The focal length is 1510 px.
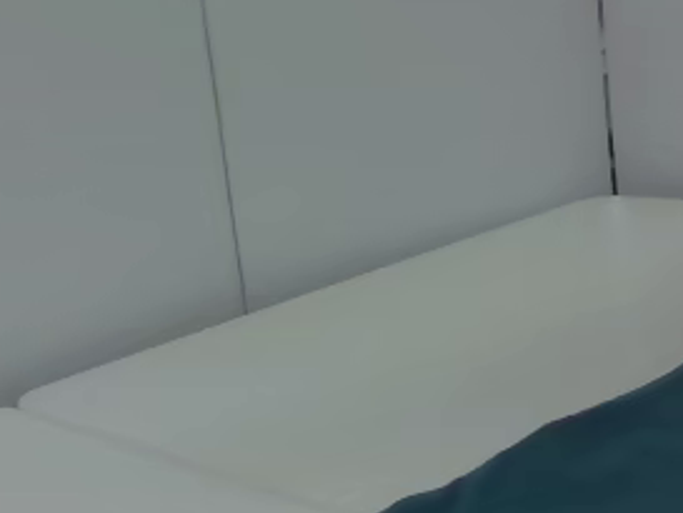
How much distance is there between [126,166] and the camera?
1.053 metres

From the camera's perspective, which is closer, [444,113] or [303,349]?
[303,349]

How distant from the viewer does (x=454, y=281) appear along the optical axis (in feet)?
3.697

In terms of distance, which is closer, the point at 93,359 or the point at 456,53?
the point at 93,359

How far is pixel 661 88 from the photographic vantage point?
129.6 centimetres

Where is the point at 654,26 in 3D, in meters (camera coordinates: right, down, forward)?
(0.255, -0.190, 1.286)

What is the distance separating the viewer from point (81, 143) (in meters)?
1.028

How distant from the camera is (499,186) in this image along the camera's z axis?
128.1 cm

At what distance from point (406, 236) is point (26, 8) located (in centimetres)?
38.0

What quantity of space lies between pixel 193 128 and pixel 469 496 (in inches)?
17.88

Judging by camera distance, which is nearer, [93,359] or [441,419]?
[441,419]

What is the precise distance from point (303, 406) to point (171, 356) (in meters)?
0.177

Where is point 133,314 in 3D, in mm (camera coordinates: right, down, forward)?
(-147, 41, 1070)

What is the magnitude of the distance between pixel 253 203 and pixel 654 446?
451 millimetres

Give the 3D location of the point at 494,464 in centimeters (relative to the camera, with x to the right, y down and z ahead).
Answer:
(7.3, 10.0, 74.7)

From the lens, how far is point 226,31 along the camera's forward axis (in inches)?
43.01

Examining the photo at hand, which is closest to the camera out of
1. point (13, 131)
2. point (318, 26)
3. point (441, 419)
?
point (441, 419)

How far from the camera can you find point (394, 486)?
0.747 meters

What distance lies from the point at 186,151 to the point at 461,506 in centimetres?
45.6

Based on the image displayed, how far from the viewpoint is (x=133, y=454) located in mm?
842

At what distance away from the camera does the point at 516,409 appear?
837mm

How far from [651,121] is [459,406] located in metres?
0.535

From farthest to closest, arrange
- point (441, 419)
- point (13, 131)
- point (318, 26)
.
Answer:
1. point (318, 26)
2. point (13, 131)
3. point (441, 419)
